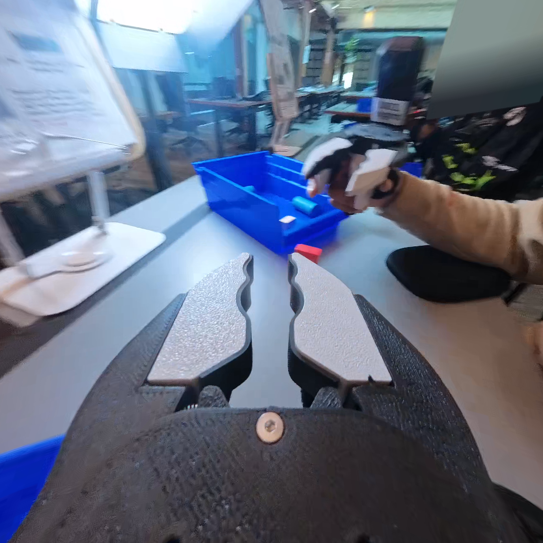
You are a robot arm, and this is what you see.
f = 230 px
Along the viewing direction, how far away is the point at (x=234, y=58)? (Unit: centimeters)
443.9 centimeters
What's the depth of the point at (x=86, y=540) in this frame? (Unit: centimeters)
3.6 centimeters
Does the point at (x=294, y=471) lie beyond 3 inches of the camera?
no
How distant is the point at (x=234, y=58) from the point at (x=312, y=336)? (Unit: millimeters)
6086 millimeters
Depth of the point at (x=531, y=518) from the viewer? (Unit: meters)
0.161 meters
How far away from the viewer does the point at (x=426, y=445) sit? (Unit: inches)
2.0 inches
